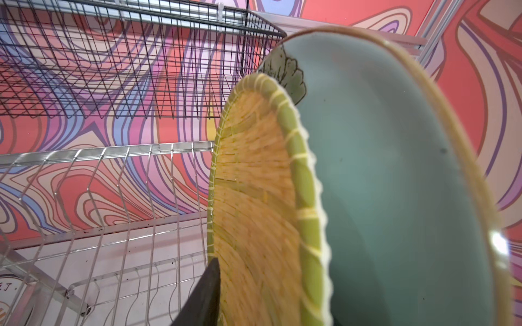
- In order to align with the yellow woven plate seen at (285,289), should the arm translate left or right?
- Confirmed: right.
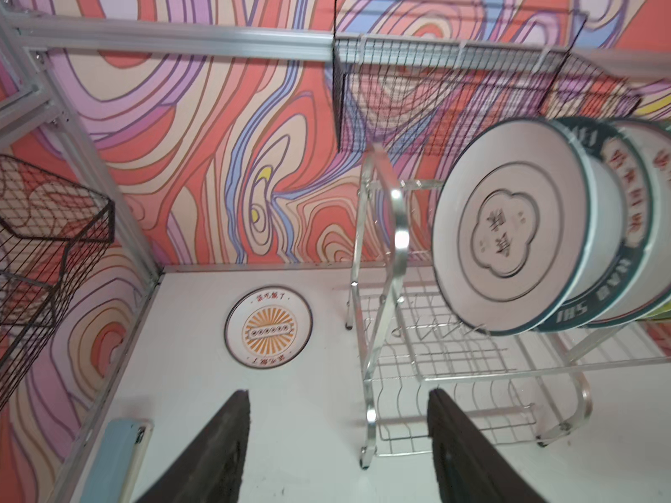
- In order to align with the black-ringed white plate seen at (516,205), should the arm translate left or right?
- Confirmed: right.
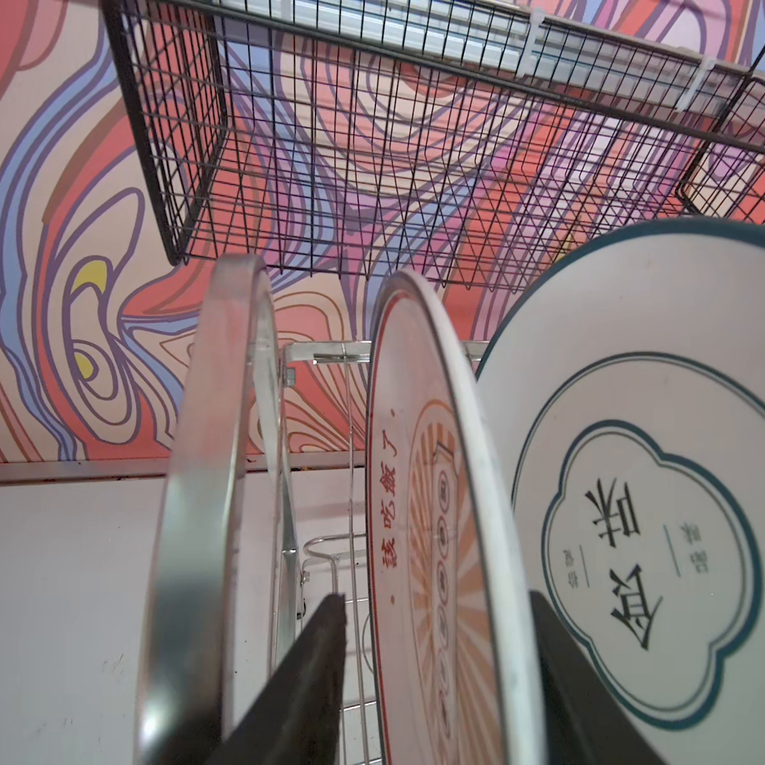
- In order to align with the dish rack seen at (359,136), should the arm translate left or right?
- Confirmed: left.
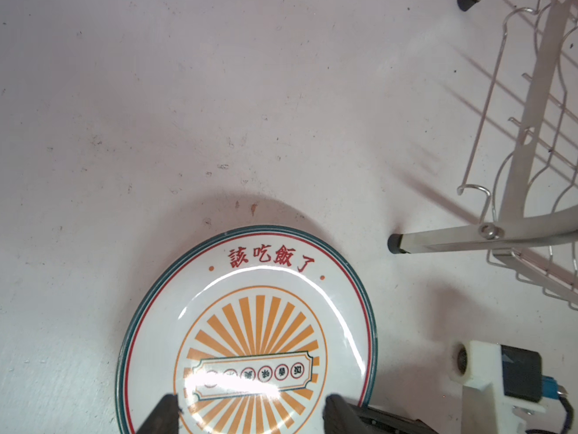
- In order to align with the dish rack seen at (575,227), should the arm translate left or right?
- Confirmed: right.
